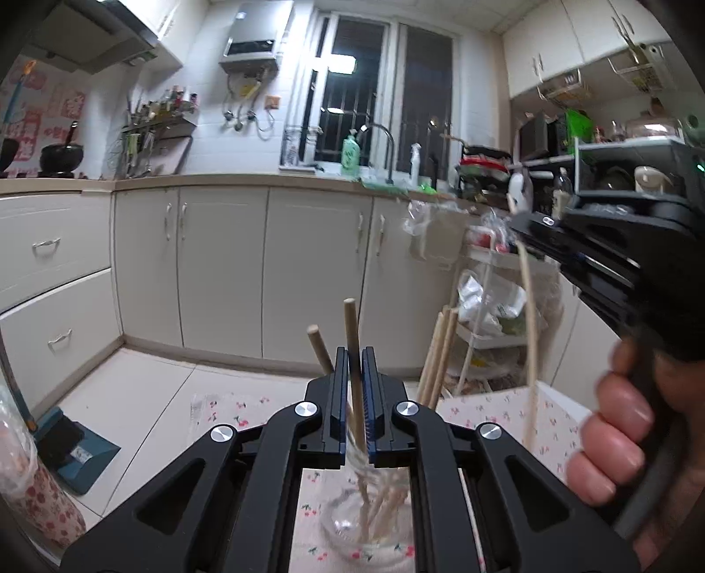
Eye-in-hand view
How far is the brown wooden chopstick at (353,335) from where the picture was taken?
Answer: Approx. 13 centimetres.
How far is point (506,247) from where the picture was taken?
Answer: Approx. 79 centimetres.
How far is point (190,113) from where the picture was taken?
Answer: Approx. 114 centimetres.
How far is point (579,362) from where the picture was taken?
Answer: Approx. 70 centimetres.
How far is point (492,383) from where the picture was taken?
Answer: Approx. 94 centimetres.
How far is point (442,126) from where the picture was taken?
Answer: Approx. 151 centimetres.
